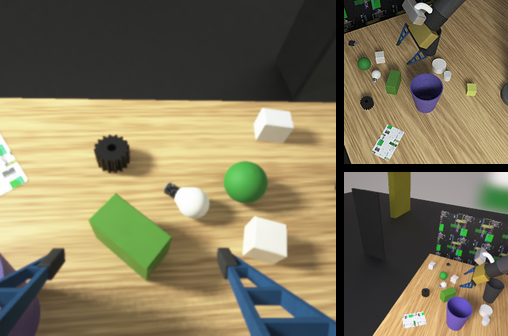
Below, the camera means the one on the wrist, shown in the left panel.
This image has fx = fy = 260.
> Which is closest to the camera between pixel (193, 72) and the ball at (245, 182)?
The ball at (245, 182)
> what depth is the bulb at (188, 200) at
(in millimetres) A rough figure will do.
237 mm
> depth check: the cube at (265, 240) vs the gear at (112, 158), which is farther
The gear
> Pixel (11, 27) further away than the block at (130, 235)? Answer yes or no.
Yes
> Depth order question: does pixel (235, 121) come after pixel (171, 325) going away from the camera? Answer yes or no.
Yes
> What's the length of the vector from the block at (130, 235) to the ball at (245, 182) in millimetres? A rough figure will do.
117 mm
